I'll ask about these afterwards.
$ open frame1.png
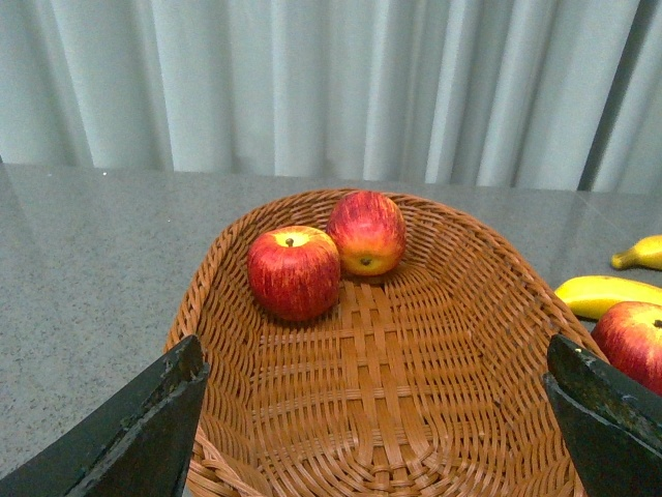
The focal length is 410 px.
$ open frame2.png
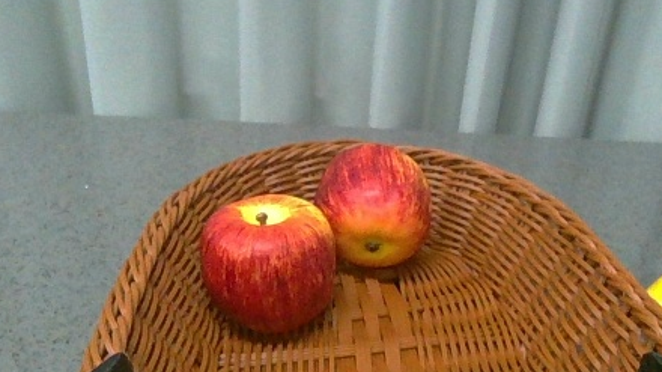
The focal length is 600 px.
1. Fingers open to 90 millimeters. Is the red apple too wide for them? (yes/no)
no
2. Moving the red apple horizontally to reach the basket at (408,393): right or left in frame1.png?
right
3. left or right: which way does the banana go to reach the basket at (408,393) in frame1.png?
left
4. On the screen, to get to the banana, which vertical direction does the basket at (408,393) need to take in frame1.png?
up
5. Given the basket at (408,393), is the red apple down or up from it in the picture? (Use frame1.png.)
up
